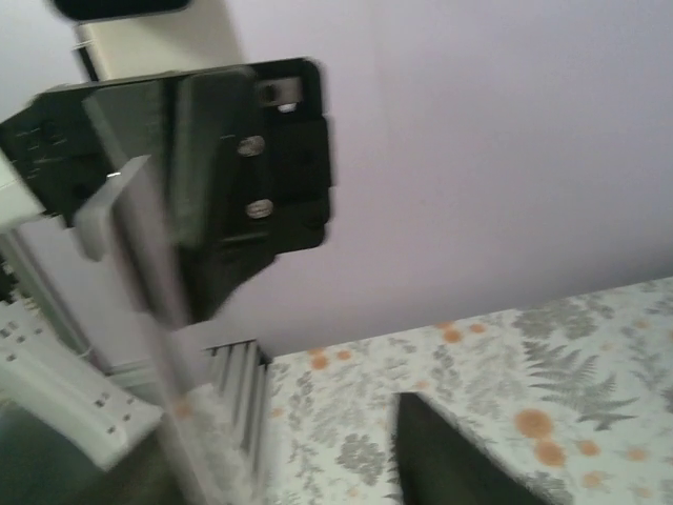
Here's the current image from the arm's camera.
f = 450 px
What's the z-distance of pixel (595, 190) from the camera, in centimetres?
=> 66.9 centimetres.
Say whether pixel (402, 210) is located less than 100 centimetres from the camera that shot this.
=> Yes.
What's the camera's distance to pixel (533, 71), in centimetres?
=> 58.1 centimetres.
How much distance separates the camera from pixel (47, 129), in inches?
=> 5.3 inches.
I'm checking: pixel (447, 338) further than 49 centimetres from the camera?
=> Yes.
